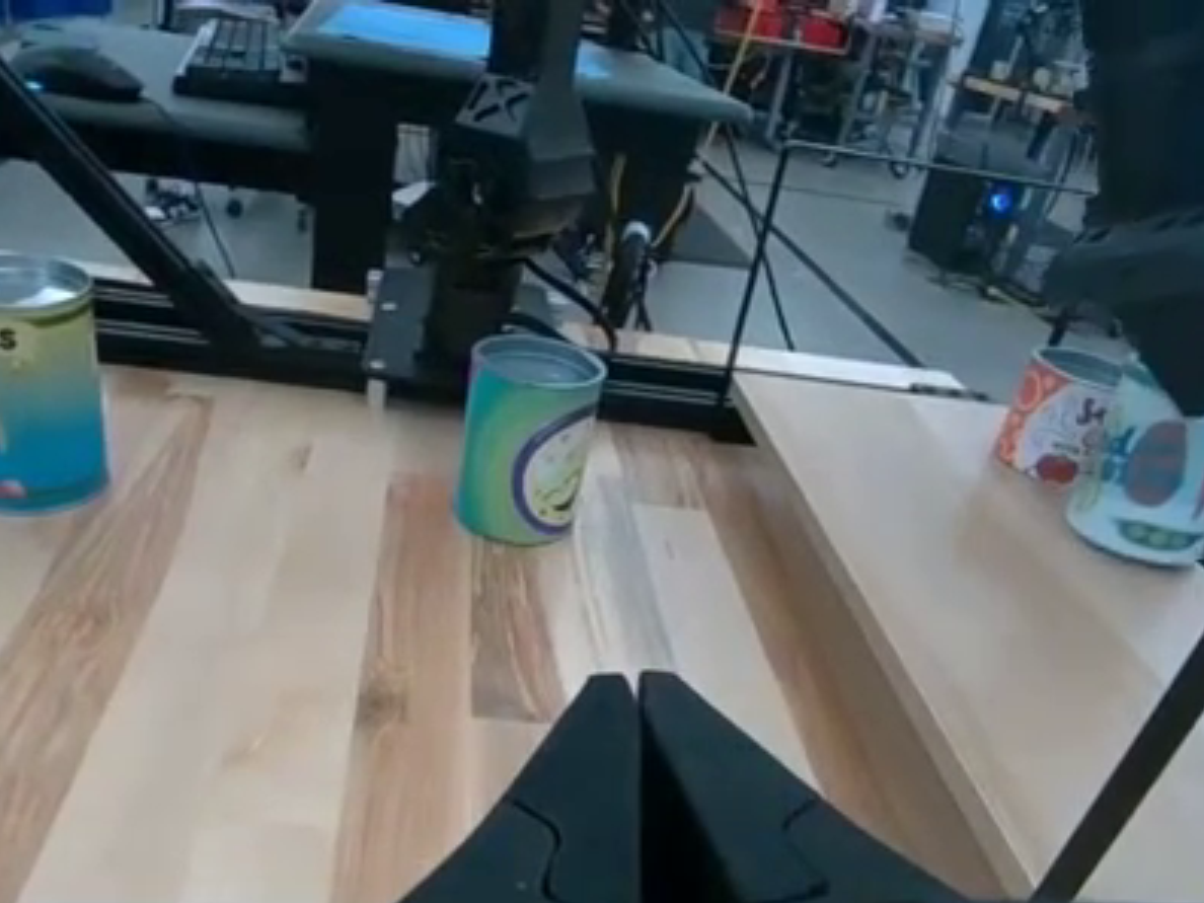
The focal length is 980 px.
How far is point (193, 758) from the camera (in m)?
0.339
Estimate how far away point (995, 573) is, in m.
0.446
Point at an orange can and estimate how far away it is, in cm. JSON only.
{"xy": [1032, 411], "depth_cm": 53.7}
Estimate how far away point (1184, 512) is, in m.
0.460
